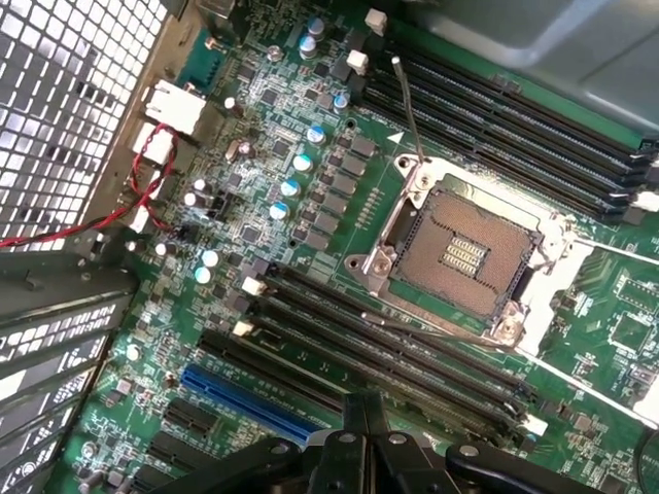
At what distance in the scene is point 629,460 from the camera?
20.2cm

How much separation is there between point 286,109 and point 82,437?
20.6 centimetres

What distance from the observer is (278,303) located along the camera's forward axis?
0.21m

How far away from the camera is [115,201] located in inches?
7.59

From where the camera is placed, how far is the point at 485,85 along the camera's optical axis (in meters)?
0.20

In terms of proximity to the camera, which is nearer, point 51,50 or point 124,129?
point 51,50

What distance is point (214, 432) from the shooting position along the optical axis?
0.21 metres

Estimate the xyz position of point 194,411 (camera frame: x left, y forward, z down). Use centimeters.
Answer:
(7.0, 20.8, 8.2)

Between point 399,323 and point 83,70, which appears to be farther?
point 399,323

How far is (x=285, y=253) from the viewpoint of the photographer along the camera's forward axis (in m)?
0.21

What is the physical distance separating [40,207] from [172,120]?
6.3cm

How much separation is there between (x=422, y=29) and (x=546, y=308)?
0.487 ft

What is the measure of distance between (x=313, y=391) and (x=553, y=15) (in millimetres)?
192

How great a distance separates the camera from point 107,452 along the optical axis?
0.708ft

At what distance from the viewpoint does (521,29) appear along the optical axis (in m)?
0.17

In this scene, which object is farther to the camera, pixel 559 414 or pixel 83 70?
pixel 559 414

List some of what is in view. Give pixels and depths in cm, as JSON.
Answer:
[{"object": "motherboard", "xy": [308, 206], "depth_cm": 20.6}]

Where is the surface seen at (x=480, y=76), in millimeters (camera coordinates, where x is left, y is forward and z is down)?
(-74, 197, -86)
